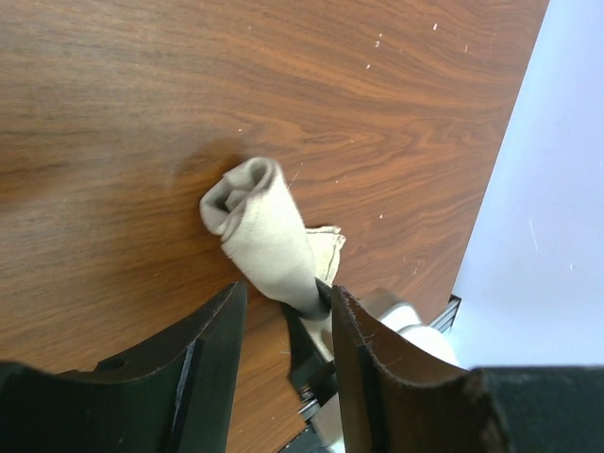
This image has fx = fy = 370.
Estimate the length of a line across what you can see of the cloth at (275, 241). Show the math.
Actual span ≈ 5.3 cm
Opposite edges: (242, 273), (301, 218)
Span in the image = sqrt((301 - 242)^2 + (273 - 218)^2) = 81 px
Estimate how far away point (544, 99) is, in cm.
63.4
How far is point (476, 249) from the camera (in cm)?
77.4
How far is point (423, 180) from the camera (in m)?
0.459
